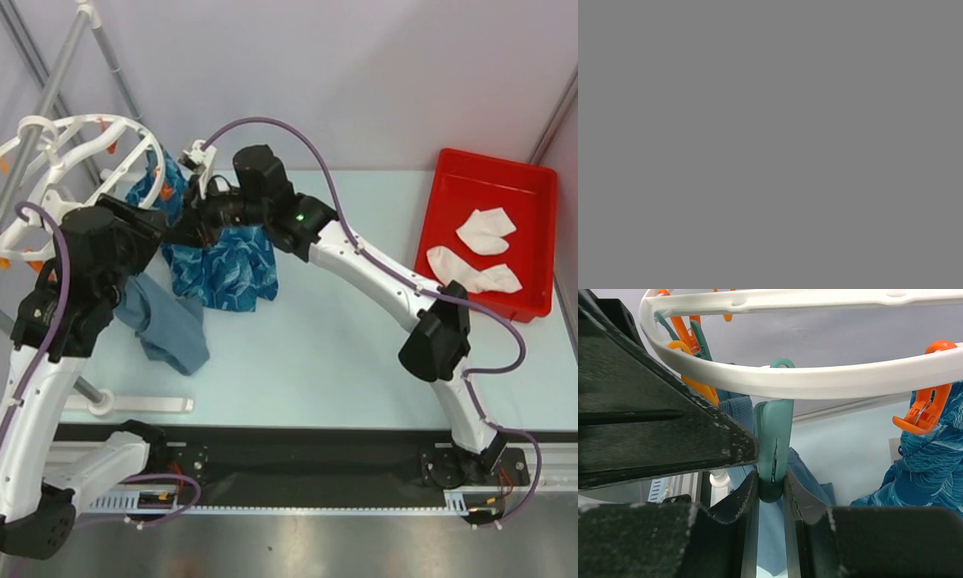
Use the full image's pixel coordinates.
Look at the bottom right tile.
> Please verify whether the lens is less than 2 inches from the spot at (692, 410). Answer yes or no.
No.
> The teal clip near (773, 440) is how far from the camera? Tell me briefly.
4.8 inches, roughly.
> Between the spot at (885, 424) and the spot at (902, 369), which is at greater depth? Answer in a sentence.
My answer is the spot at (885, 424).
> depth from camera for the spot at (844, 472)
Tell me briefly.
About 19.2 inches from the camera.
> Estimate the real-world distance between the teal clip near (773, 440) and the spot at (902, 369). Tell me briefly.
Around 2.6 inches, point to point.
